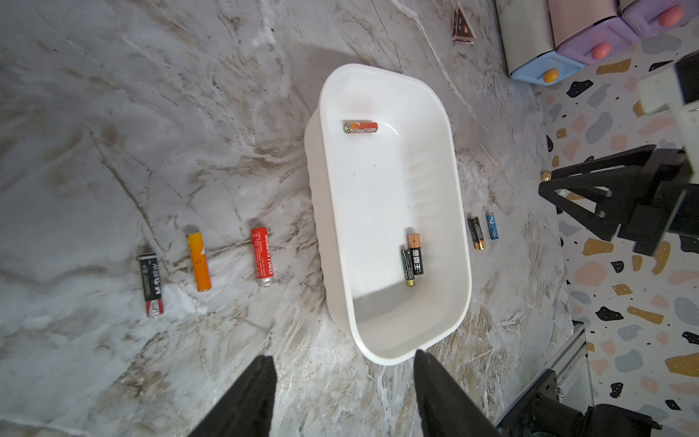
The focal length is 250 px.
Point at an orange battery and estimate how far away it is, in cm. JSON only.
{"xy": [195, 239], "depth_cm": 19.0}
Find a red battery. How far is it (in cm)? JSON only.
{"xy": [260, 239], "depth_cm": 21.2}
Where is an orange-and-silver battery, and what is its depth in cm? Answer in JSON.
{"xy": [355, 126], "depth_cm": 27.9}
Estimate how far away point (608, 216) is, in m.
0.23
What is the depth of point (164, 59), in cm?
19.5
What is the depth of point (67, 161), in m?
0.16
